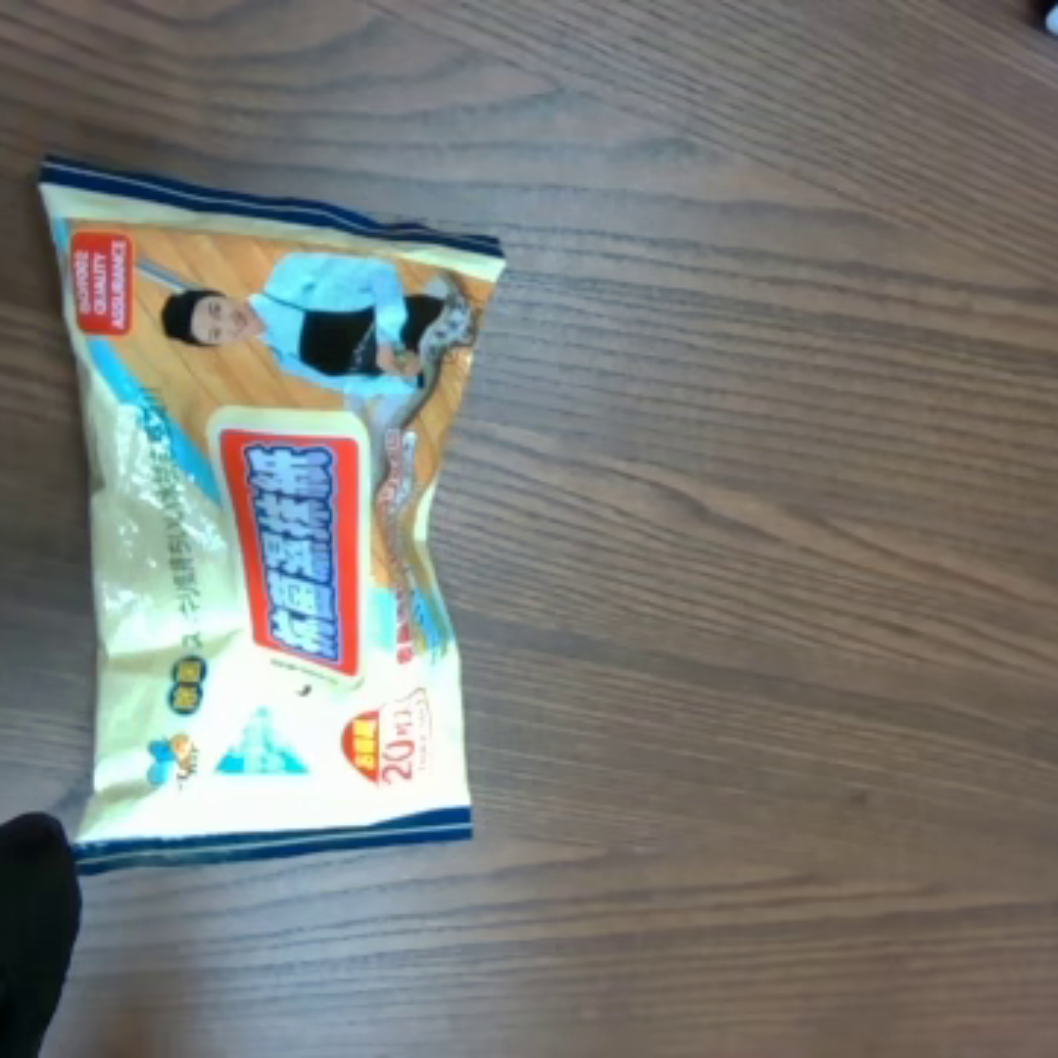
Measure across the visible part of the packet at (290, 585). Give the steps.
True size ≈ 21.8 cm
Endpoints: (270, 201), (305, 850)
Size in the image = √((305 - 270)² + (850 - 201)²) = 650 px
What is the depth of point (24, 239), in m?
0.294
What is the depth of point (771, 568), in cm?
40.1
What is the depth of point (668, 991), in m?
0.440
